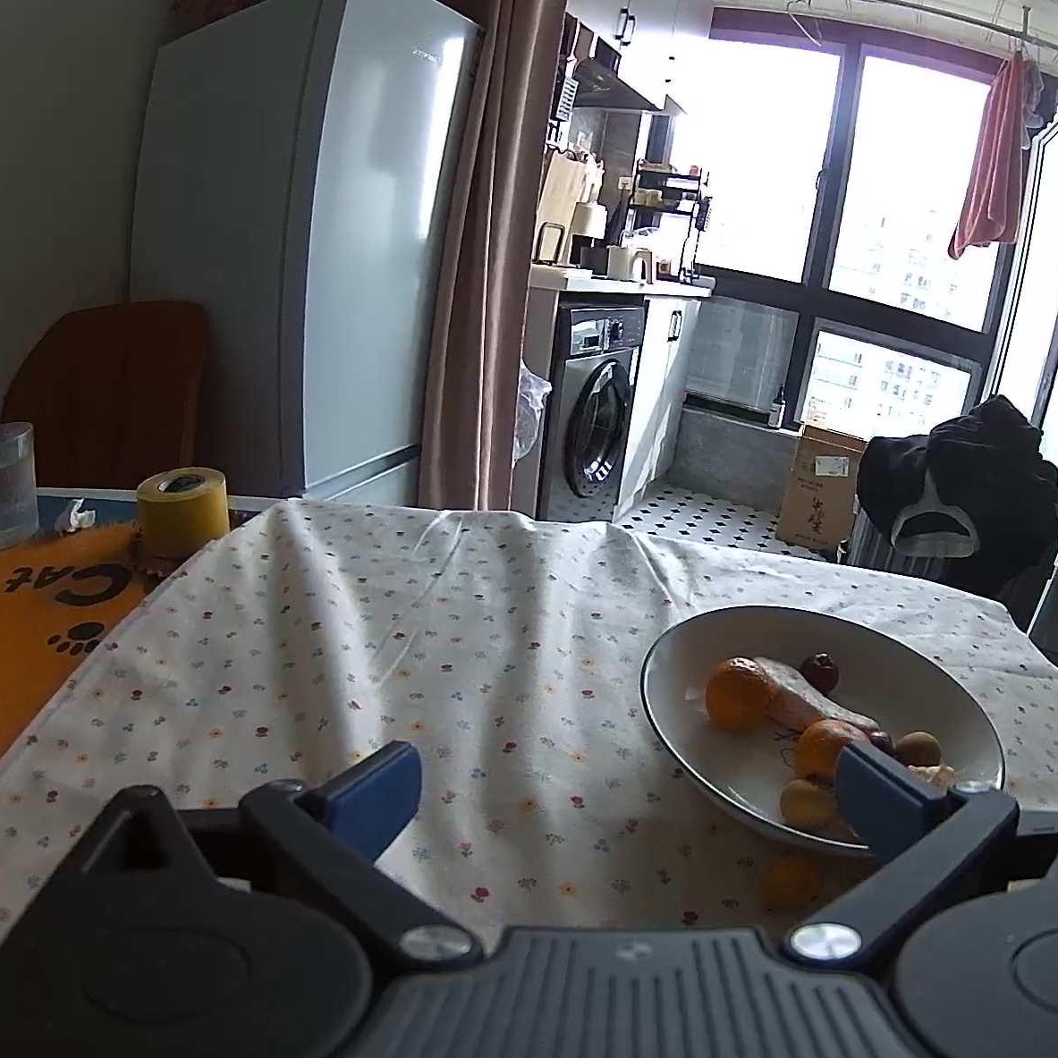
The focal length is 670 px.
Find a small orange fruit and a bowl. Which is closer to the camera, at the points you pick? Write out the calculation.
Small orange fruit: at (736, 697), depth ≈ 35.0 cm
Bowl: at (885, 681), depth ≈ 40.2 cm
Depths: 35.0 < 40.2
Answer: small orange fruit
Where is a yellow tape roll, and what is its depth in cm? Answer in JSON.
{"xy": [184, 503], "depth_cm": 42.9}
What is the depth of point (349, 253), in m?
0.88
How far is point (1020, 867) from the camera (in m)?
0.08
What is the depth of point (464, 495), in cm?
132.7
